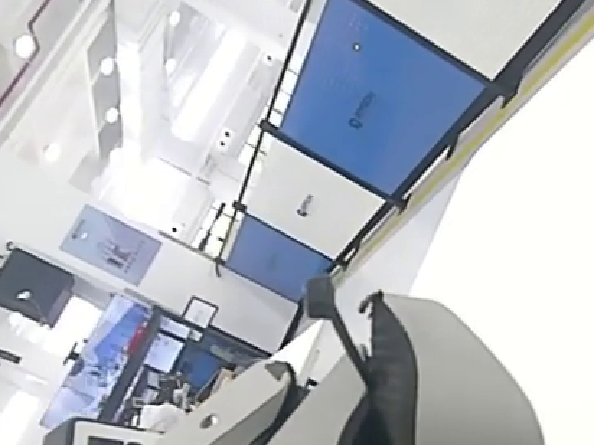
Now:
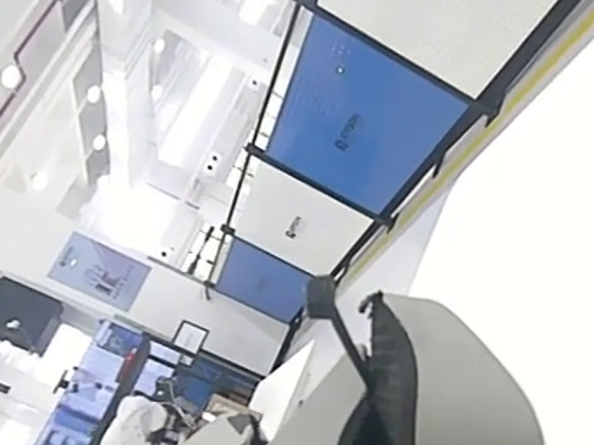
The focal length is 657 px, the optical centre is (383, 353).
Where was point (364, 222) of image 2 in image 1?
[375, 202]
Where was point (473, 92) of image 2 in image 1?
[490, 73]
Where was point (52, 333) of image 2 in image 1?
[63, 305]
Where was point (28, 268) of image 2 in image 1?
[40, 240]
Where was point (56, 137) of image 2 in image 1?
[70, 109]
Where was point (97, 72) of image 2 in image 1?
[111, 44]
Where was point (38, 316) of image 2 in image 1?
[49, 288]
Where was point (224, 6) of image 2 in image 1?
out of view
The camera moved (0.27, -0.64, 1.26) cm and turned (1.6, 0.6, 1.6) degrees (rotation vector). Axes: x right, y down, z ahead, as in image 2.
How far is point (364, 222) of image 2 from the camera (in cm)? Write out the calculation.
Same point in image 1: (375, 202)
Lens distortion: small
With the camera's turn undone = (375, 202) rotated by (-1.6, -0.6, -1.6) degrees = (364, 222)
Shift in x = 364 − 364 = 0 px, too small to triangulate
Depth ≈ 436.5 cm
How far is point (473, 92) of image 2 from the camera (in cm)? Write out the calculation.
Same point in image 1: (490, 73)
Lens distortion: small
With the camera's turn undone = (490, 73) rotated by (-1.6, -0.6, -1.6) degrees = (474, 92)
Shift in x = 474 − 473 = 1 px, too small to triangulate
Depth ≈ 317.2 cm
